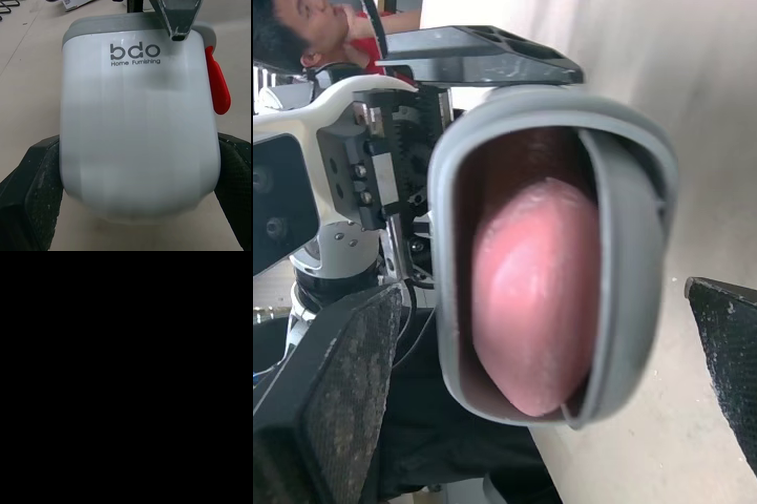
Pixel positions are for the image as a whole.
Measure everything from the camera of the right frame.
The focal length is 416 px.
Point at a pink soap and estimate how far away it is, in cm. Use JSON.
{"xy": [537, 295], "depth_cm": 6.2}
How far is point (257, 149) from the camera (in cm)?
12.8
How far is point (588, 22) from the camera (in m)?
0.23
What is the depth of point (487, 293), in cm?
7.1
